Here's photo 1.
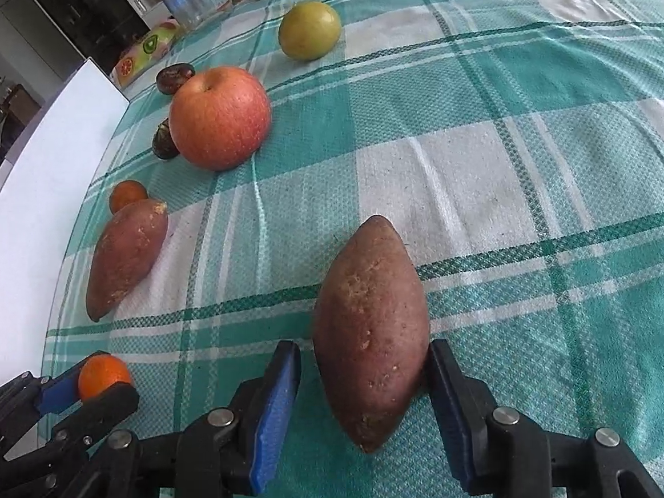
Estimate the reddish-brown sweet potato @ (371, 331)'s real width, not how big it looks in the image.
0.038 m
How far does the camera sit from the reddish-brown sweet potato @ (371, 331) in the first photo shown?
0.103 m
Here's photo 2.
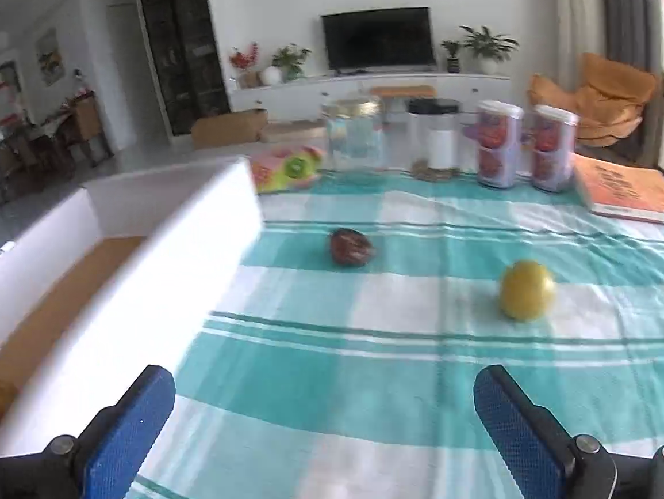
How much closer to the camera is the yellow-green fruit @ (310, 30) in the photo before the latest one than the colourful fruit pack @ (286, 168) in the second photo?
0.290 m
